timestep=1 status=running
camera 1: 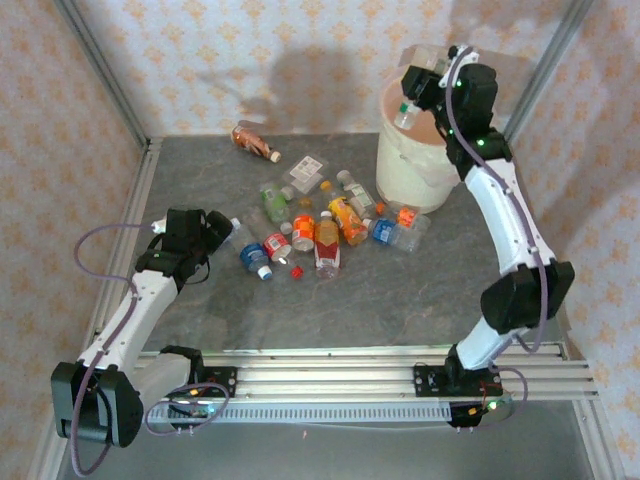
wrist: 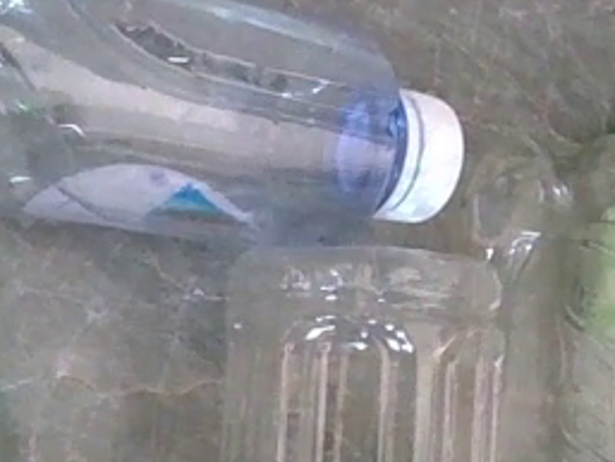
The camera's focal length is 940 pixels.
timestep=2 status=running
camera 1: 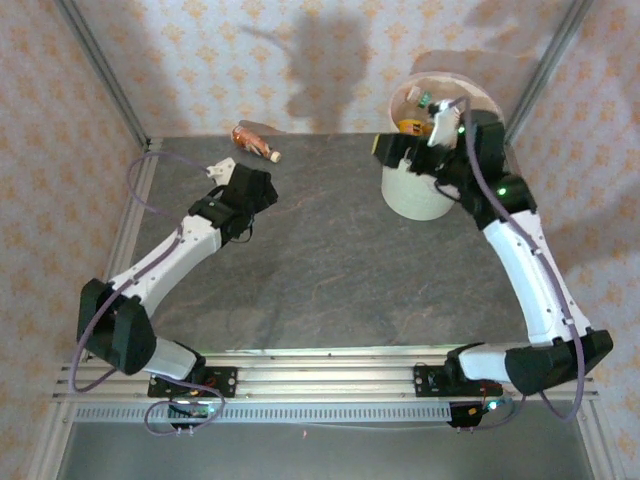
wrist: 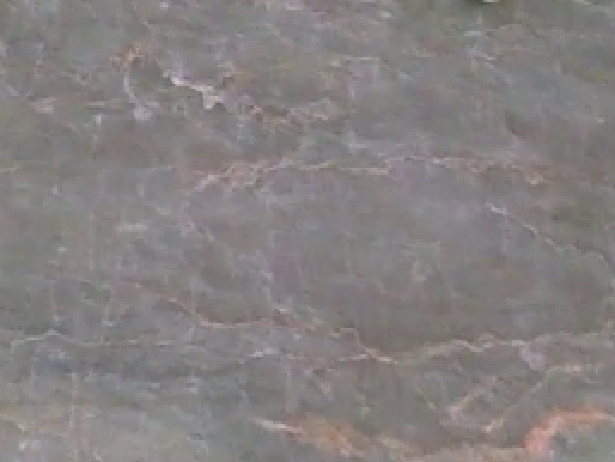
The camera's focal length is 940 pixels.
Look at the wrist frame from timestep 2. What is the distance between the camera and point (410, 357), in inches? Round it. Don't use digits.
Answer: Thirteen inches.
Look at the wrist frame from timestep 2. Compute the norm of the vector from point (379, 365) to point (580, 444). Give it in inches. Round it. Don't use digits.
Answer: Three inches.
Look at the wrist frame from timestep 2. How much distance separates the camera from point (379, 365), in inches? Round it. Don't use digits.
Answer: Twelve inches.
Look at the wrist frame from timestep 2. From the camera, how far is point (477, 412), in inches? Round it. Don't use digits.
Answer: Thirteen inches.
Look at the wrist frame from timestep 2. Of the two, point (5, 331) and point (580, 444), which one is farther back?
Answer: Point (580, 444).
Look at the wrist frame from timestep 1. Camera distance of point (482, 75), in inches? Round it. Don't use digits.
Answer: Eleven inches.
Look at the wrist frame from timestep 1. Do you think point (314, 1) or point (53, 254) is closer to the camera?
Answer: Point (53, 254).
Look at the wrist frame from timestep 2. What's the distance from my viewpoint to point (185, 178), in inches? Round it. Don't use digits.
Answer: Thirteen inches.
